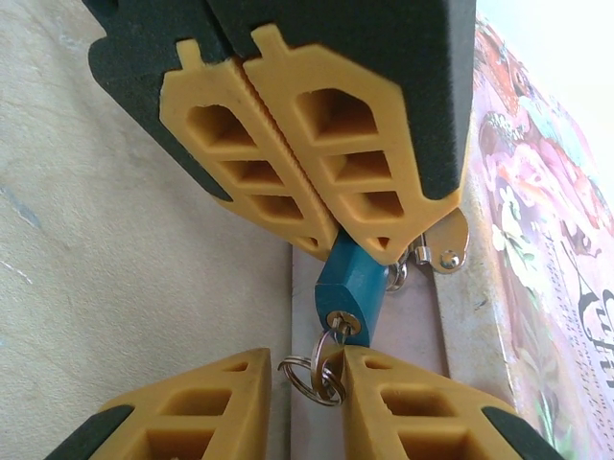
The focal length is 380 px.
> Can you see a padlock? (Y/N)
Y
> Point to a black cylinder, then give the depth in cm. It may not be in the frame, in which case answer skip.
skip
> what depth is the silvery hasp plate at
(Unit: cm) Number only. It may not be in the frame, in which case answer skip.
10.4
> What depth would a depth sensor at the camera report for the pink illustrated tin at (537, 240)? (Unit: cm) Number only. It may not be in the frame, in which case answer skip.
13.2
